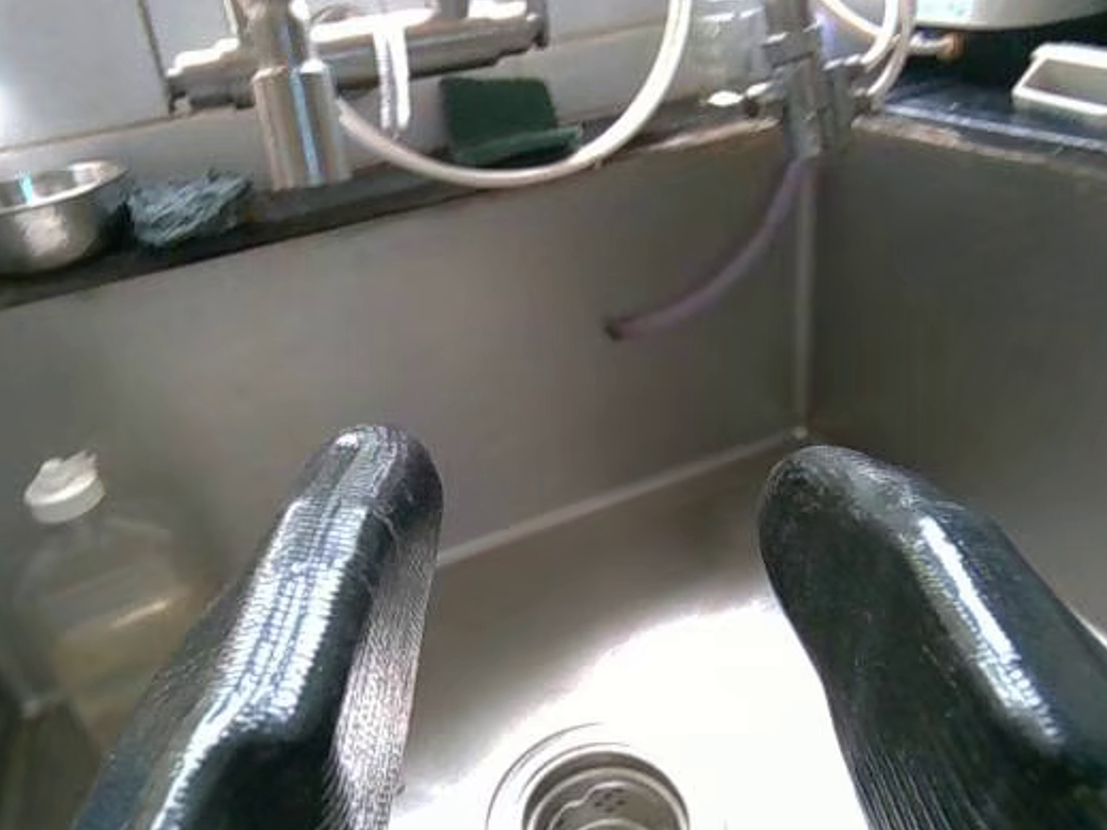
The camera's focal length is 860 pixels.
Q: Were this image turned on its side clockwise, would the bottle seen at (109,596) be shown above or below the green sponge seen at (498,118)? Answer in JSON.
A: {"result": "above"}
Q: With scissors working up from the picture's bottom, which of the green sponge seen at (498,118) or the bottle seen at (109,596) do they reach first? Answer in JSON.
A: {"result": "the bottle"}
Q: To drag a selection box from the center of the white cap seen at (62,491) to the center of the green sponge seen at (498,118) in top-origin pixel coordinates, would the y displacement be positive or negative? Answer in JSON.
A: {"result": "negative"}
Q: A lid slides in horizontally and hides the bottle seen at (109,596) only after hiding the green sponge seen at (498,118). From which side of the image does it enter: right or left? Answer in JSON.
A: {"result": "right"}
